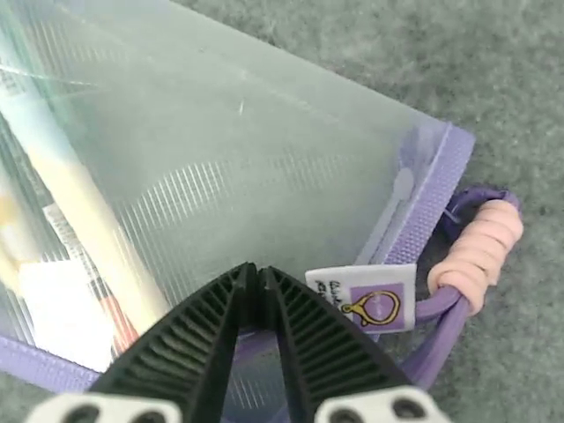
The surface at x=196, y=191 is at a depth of 141 mm.
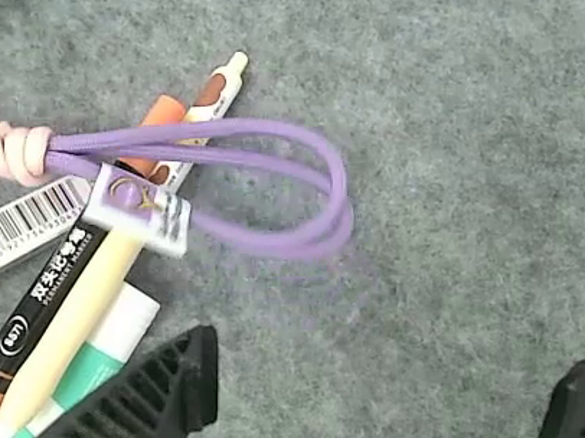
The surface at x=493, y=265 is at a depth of 237 mm.
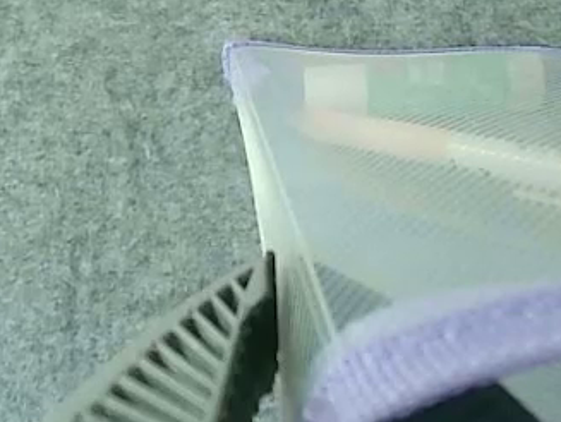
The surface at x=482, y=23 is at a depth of 290 mm.
